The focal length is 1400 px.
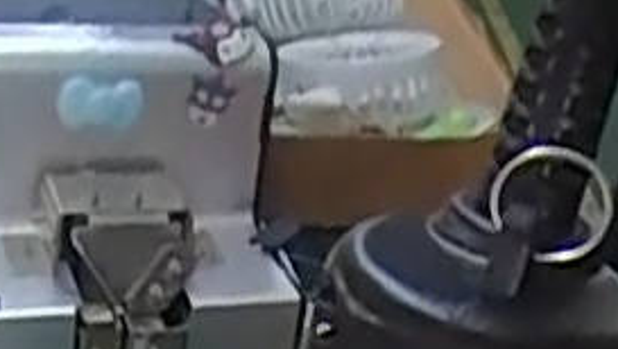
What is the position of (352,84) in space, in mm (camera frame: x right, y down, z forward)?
(22, -47, 738)

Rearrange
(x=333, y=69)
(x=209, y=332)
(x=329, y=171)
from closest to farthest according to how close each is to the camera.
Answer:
(x=209, y=332) → (x=329, y=171) → (x=333, y=69)

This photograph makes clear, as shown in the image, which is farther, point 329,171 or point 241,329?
point 329,171

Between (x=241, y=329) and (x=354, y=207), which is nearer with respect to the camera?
(x=241, y=329)

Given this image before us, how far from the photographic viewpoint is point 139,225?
460mm

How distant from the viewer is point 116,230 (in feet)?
1.493

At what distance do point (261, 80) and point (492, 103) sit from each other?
1.094 feet

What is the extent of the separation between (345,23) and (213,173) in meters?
0.320

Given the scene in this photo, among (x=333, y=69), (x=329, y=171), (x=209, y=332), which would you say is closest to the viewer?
(x=209, y=332)

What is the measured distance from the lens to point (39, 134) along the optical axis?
472mm

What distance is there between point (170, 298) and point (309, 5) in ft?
1.245

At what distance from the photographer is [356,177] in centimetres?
67.9

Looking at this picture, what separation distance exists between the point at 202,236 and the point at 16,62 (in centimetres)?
8.8

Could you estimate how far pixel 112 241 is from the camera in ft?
1.486

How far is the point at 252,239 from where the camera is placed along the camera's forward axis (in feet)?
1.645

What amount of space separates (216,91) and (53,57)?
5.9cm

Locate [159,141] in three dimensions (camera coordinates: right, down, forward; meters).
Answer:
(-0.052, -0.011, 0.488)

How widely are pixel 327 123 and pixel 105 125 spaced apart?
0.270m

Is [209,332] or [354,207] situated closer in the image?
[209,332]

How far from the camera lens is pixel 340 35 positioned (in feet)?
2.587

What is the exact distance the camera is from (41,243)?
0.461m

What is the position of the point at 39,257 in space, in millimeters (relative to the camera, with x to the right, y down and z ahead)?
(-89, 27, 463)

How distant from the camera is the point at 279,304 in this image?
1.528ft
